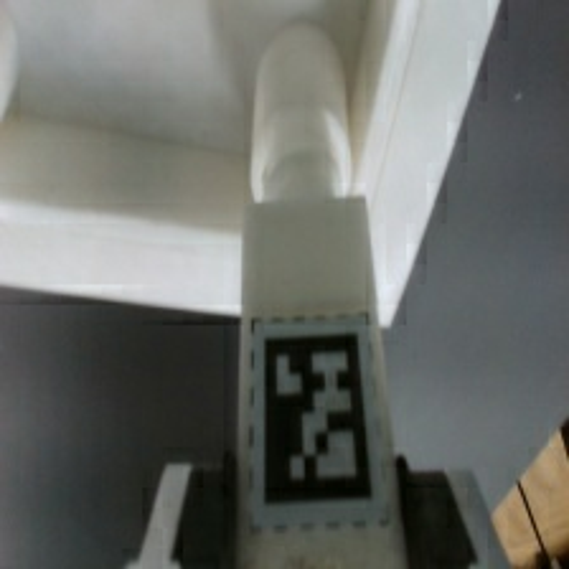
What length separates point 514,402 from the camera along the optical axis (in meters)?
0.25

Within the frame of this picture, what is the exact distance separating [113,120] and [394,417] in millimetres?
190

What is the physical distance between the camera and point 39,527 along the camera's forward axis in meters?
0.31

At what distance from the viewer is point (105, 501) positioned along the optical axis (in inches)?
11.75

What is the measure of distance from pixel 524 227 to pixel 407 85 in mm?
102

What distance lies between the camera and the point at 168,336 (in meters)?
0.22

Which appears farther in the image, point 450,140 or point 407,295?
point 407,295

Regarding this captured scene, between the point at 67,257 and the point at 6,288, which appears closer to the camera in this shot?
the point at 67,257

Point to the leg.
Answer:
(318, 280)

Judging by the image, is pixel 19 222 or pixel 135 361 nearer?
pixel 19 222

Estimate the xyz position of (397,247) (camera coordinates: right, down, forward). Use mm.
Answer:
(40, -7, 149)

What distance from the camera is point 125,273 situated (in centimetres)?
15.2

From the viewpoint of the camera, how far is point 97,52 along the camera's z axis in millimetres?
142

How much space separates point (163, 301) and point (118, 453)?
14.1cm

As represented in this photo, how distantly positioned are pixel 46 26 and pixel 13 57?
13mm

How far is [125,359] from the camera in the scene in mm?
225

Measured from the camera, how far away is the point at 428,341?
223 mm

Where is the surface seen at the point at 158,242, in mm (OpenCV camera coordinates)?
(-47, -8, 146)
